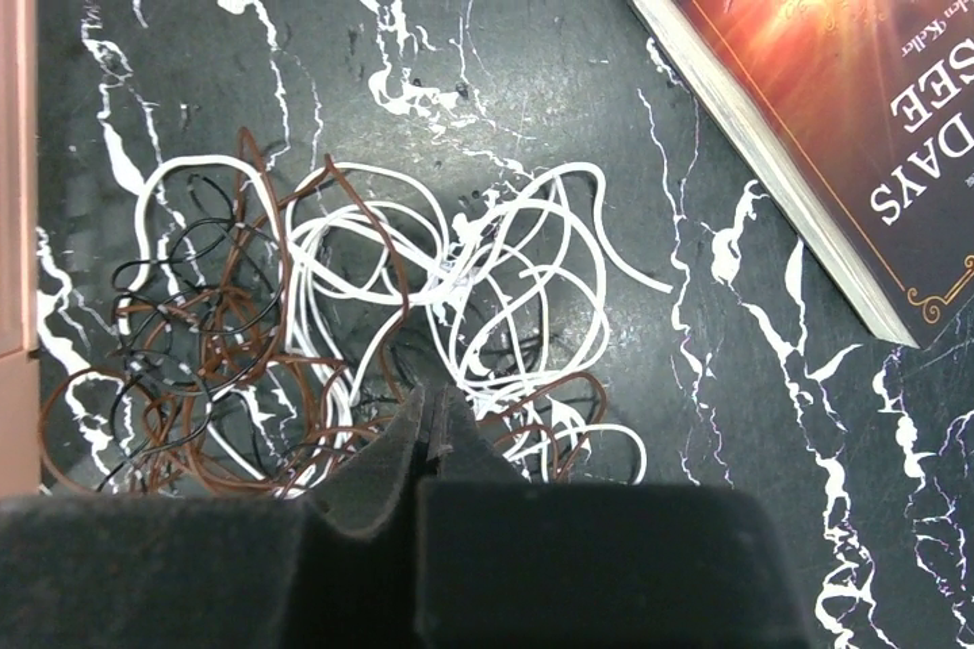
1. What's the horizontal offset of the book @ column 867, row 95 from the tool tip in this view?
I'd say 14.6 cm to the right.
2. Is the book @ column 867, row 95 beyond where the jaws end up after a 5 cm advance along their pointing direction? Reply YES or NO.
YES
